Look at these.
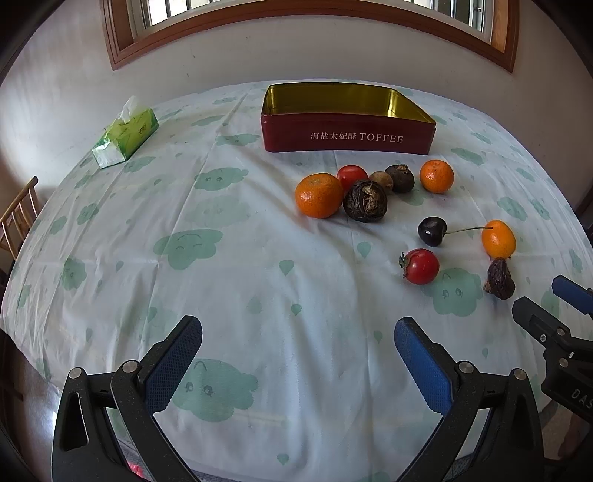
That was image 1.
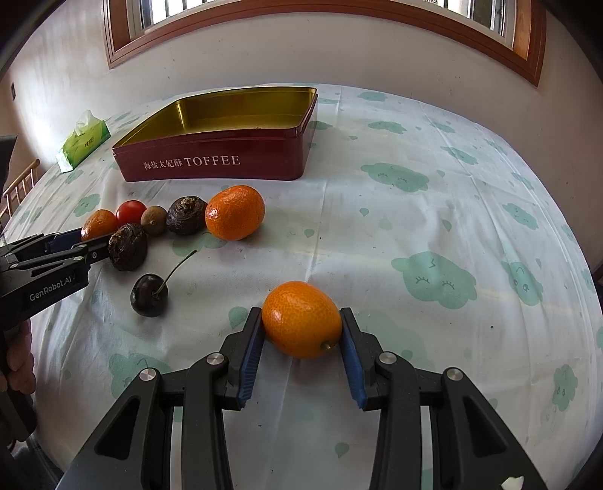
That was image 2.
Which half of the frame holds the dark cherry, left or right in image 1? Right
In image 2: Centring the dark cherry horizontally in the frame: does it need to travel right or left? Right
